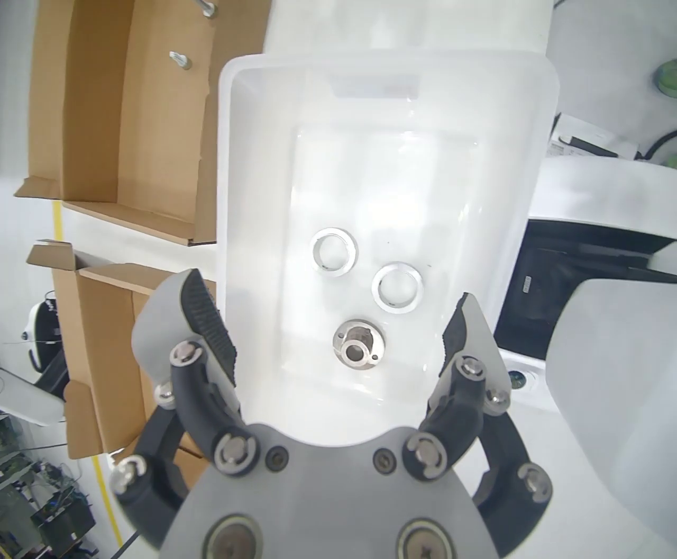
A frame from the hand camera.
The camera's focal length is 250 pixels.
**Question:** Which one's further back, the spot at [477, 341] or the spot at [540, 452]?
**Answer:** the spot at [540, 452]

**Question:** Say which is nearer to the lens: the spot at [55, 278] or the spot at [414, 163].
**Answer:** the spot at [414, 163]

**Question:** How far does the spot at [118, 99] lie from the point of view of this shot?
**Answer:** roughly 0.300 m

